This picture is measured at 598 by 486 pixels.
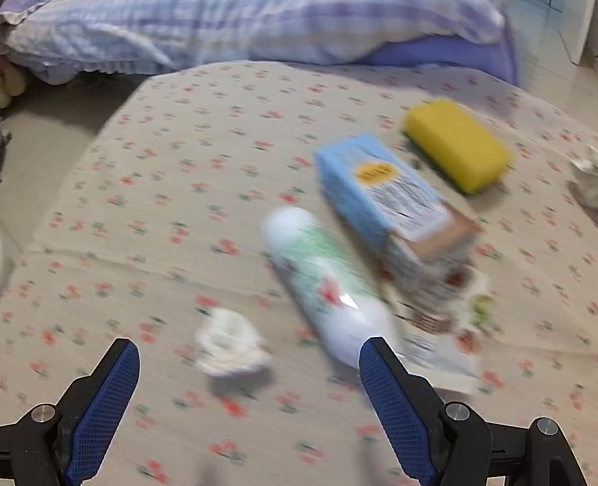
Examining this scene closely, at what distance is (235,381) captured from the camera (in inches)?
7.32

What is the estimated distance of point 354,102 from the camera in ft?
1.089

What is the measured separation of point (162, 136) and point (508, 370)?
36.2cm

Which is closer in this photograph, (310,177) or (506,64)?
(310,177)

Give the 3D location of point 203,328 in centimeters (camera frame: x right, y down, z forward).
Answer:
(-5.9, 5.3, 20.5)

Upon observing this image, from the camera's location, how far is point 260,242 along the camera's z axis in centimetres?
24.1

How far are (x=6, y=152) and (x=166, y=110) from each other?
110.8 cm

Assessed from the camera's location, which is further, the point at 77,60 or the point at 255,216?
the point at 77,60

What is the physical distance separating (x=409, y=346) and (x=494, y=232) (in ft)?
0.410

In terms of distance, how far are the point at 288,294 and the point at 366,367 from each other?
11.2cm

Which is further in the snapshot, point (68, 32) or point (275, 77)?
point (68, 32)

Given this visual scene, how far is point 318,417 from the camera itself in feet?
0.566

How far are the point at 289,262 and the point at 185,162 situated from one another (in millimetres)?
161

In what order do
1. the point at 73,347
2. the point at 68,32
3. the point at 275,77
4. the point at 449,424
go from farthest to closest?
the point at 68,32
the point at 275,77
the point at 73,347
the point at 449,424

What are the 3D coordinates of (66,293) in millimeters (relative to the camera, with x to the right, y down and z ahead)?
(-178, 39, 222)

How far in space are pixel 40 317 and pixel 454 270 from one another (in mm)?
299

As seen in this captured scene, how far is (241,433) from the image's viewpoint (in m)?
0.169

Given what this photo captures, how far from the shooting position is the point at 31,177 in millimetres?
808

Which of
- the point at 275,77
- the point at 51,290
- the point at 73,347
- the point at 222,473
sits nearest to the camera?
the point at 222,473

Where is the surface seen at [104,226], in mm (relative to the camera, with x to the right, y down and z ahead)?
(-163, -15, 258)

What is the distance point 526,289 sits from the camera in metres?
0.210

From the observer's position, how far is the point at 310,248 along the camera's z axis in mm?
193

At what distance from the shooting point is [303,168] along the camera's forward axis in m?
0.282
